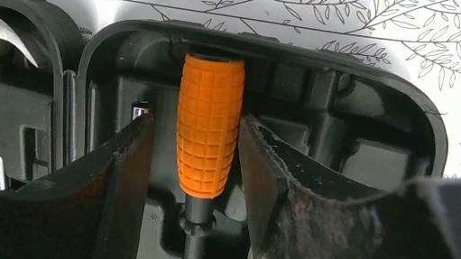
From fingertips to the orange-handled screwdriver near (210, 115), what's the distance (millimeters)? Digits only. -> 15
